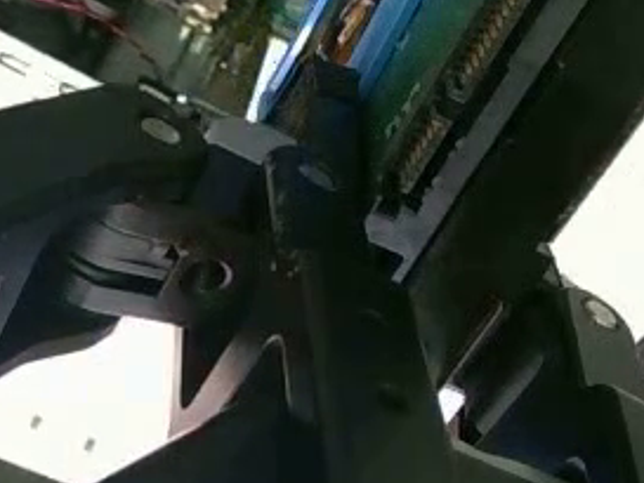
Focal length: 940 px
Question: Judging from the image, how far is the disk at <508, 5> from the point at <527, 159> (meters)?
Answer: 0.020

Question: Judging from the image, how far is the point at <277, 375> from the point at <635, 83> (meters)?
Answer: 0.056

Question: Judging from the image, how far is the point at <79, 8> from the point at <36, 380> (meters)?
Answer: 0.384

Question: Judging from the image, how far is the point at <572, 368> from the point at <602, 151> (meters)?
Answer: 0.027

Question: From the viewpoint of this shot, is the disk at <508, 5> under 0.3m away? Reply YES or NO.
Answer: YES

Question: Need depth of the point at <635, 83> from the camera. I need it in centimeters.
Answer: 11.0

